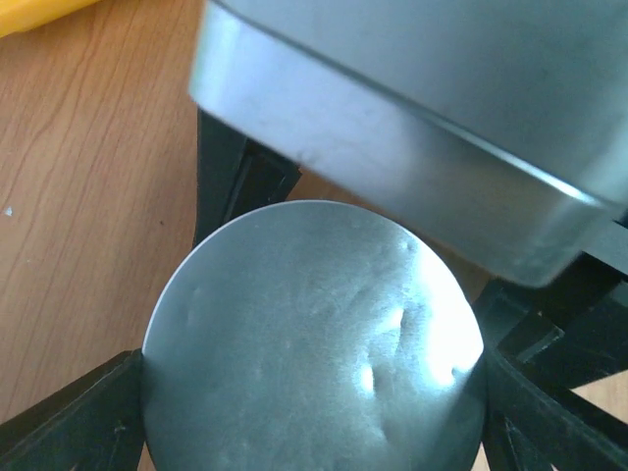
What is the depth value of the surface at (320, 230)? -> 95 mm
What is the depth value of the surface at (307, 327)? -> 90 mm
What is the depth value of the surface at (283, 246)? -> 95 mm
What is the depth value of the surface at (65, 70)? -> 187 mm
